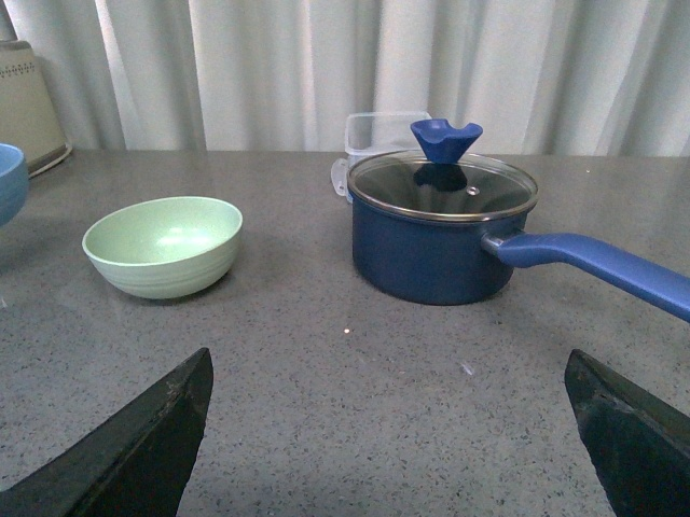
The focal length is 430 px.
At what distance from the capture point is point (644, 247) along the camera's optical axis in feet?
1.559

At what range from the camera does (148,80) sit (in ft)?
2.396

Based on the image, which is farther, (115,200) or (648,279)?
(115,200)

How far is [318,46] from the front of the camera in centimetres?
69.2

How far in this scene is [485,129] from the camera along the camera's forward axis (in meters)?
0.754

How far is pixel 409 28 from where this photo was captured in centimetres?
66.3

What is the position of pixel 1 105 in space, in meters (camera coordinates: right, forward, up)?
(-0.496, 0.614, 0.229)

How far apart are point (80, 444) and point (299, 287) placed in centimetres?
33.5

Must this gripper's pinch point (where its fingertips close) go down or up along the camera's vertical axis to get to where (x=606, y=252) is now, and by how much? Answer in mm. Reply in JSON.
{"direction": "up", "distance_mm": 30}

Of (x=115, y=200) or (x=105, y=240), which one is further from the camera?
(x=115, y=200)

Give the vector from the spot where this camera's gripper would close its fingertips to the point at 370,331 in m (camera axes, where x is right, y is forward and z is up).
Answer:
(0.012, 0.248, -0.032)

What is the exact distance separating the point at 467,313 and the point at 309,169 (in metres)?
0.412

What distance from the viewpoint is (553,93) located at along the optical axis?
2.409 ft

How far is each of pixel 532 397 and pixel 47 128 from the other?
810mm

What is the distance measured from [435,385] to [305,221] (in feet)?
0.952

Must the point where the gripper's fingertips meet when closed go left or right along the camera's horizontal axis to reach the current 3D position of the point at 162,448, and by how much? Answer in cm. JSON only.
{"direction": "left", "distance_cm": 4.1}

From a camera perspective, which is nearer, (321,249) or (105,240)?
(105,240)

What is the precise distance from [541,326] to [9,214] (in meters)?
0.482

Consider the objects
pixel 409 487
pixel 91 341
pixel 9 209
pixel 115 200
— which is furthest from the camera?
pixel 115 200

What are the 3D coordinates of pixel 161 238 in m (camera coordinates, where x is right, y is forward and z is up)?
(-0.189, 0.439, 0.026)

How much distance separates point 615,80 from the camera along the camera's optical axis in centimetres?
69.9

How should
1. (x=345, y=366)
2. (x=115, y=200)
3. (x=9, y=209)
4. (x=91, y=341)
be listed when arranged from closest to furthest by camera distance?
1. (x=345, y=366)
2. (x=91, y=341)
3. (x=9, y=209)
4. (x=115, y=200)

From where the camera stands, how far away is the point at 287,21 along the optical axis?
0.694 meters

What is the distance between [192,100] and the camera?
0.777 metres

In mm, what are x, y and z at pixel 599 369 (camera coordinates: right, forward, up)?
(53, 89, -22)

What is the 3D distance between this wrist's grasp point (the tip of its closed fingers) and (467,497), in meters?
0.175

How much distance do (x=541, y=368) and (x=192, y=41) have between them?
2.360 feet
